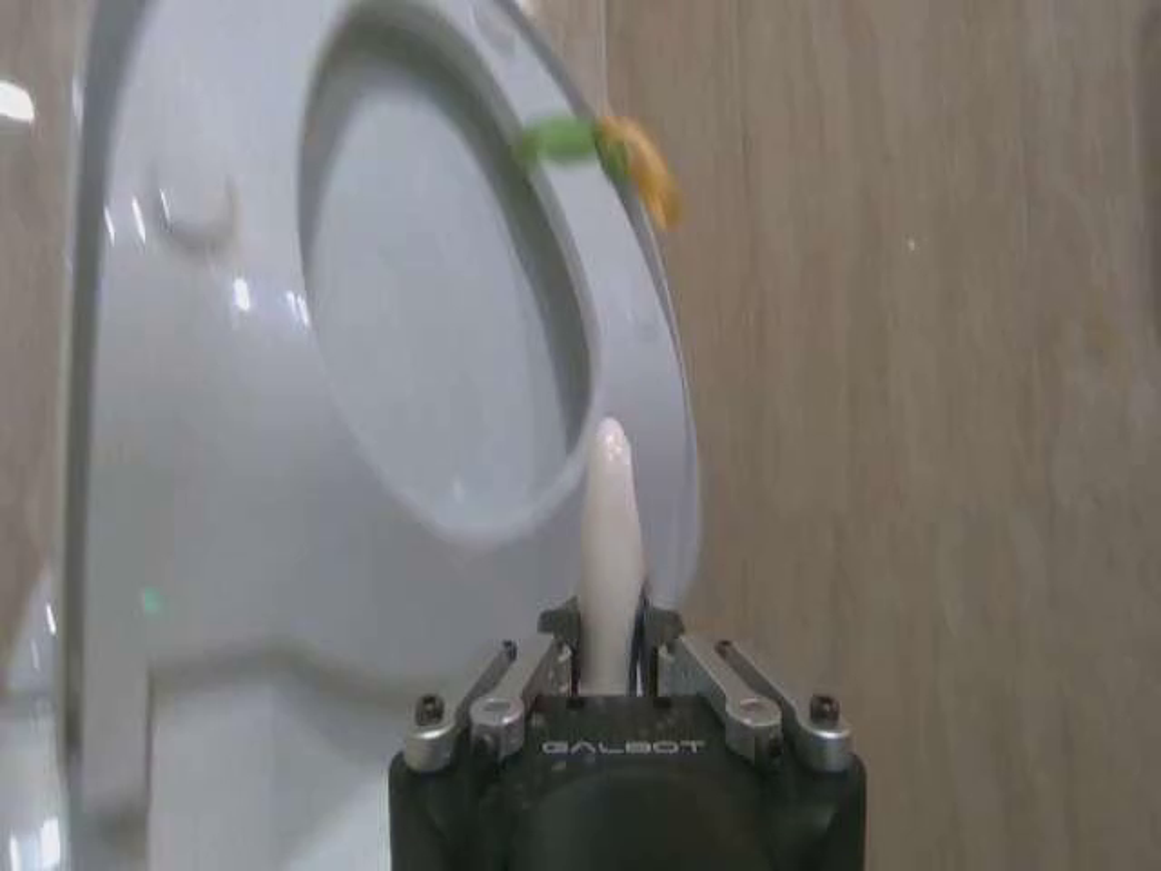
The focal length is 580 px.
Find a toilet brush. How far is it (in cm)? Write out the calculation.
Position in the image: (610, 543)
Edge pixels: (581, 557), (643, 557)
Span in pixels = 643 - 581 = 62 px
Actual span ≈ 2.0 cm
Depth = focal length × actual span / span in pixels = 580 × 2.0 / 62 = 18.7 cm
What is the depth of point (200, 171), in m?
0.27
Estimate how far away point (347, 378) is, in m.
0.35
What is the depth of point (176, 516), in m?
0.24
